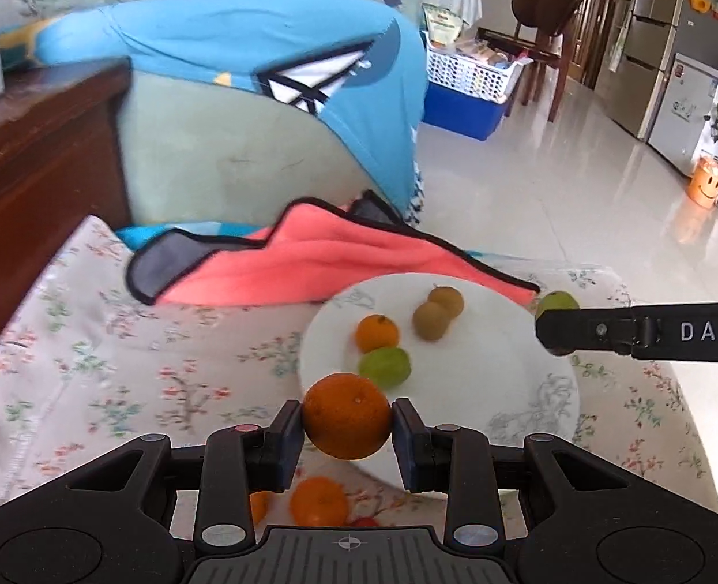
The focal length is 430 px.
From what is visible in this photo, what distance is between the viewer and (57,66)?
329 mm

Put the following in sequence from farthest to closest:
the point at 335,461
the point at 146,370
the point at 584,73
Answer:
the point at 584,73 → the point at 146,370 → the point at 335,461

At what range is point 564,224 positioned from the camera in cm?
124.7

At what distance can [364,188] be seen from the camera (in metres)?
0.417

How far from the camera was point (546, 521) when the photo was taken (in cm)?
6.0

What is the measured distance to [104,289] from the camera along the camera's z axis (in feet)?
1.078

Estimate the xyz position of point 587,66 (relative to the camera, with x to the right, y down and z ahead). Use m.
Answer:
(2.371, -2.359, 3.567)

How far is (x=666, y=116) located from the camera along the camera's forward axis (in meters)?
2.120

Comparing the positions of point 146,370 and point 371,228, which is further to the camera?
point 371,228

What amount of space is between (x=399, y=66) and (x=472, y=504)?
36.7 centimetres

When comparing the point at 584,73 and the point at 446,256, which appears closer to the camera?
the point at 446,256

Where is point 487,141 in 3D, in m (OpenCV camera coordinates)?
(0.552, -0.650, 1.724)

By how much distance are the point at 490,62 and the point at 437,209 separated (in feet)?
2.596

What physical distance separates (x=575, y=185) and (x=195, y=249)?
160.0 centimetres

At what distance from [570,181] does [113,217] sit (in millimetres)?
1636

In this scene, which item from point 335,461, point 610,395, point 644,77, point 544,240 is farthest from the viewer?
point 644,77

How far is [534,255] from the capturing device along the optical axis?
1.078 m

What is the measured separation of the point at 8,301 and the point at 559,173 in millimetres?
1810

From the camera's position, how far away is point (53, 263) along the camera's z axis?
0.296 m

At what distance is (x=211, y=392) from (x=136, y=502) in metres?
0.221

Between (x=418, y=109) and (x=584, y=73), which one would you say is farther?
(x=584, y=73)

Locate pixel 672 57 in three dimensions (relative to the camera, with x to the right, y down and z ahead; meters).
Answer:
(2.075, -1.572, 1.966)

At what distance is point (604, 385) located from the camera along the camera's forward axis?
31.5 centimetres
